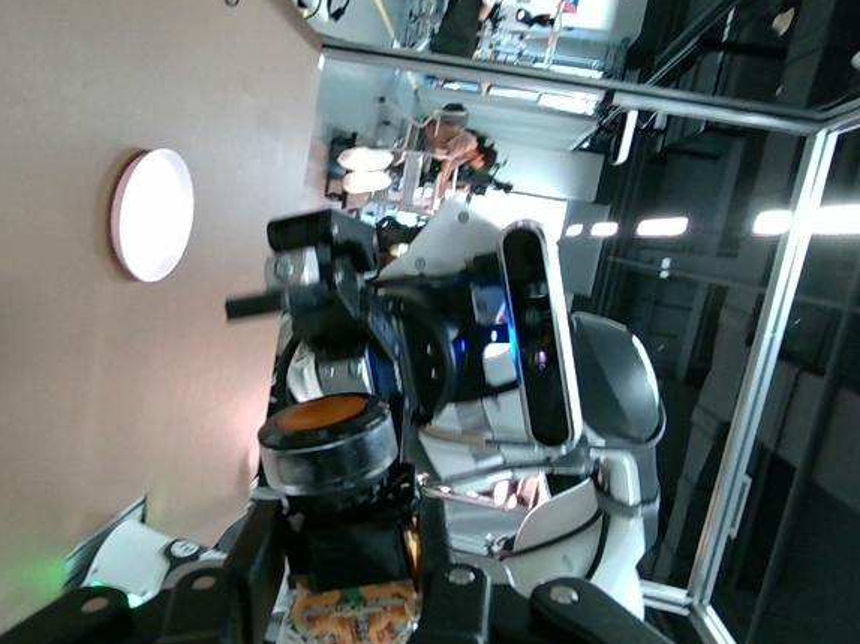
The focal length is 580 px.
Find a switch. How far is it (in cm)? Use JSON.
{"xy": [328, 462], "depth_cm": 14.9}
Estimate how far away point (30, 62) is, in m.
0.566
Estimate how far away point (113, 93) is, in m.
0.697
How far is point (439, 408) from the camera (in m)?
0.270
